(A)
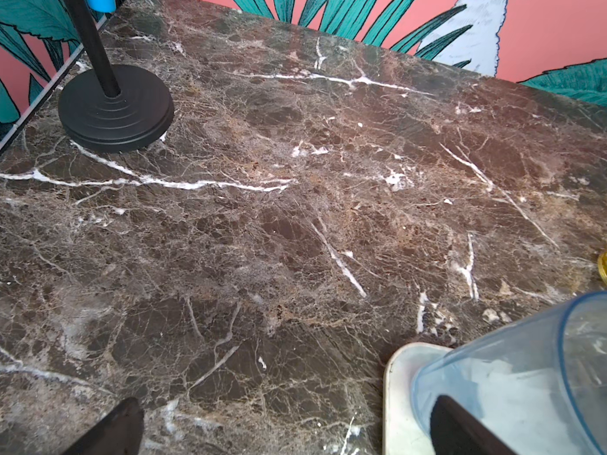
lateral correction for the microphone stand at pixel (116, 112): Left: 16.9 centimeters.
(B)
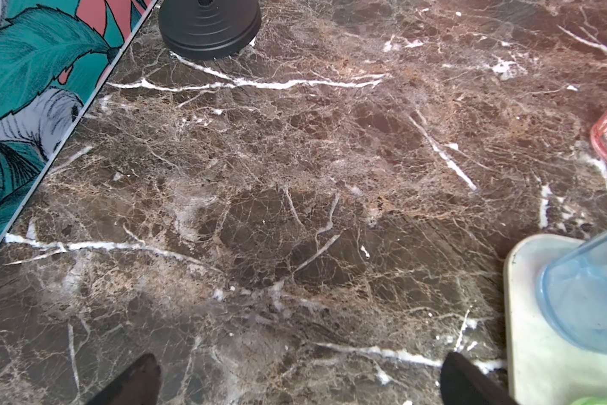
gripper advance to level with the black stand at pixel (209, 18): 29.7 centimeters.
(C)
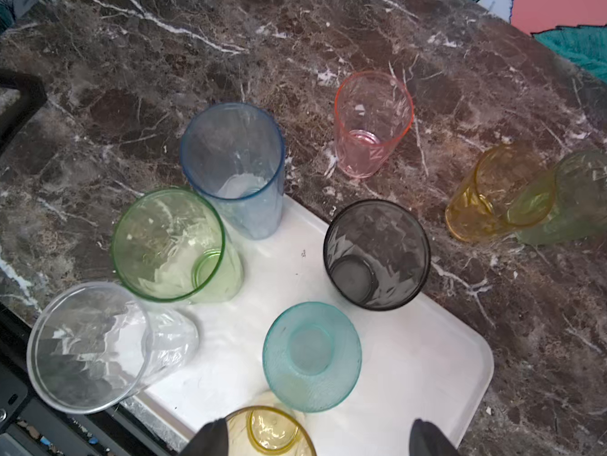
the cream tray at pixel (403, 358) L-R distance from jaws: Right: 10.5 centimeters.
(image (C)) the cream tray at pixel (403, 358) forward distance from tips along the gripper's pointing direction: 20.9 centimeters.
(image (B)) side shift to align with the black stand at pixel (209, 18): Left: 8.8 centimeters.
